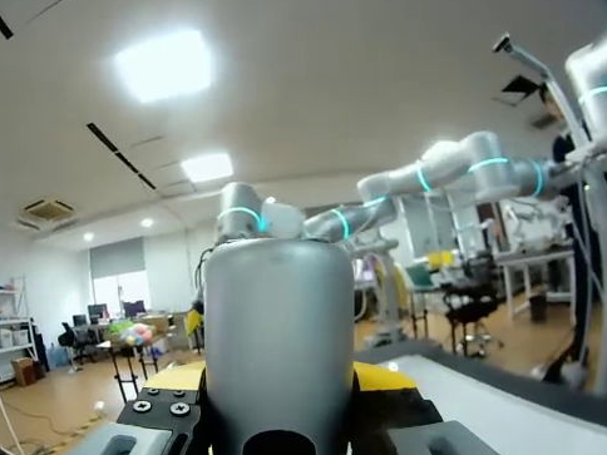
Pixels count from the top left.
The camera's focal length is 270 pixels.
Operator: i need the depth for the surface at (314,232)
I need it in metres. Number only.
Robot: 0.729
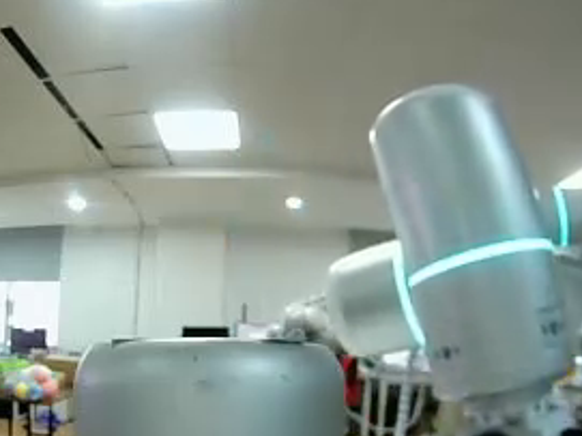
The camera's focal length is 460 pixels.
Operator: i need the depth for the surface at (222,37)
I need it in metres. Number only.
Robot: 2.405
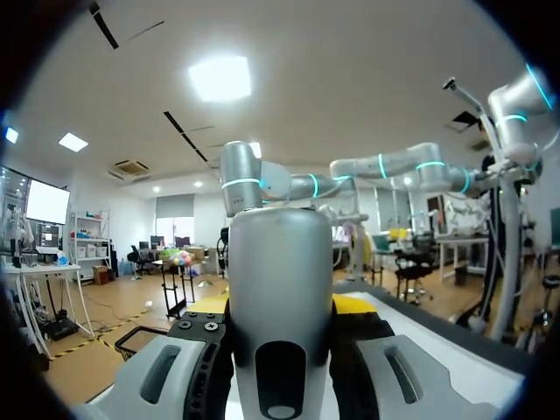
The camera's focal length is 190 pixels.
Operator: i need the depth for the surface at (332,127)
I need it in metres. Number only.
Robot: 2.638
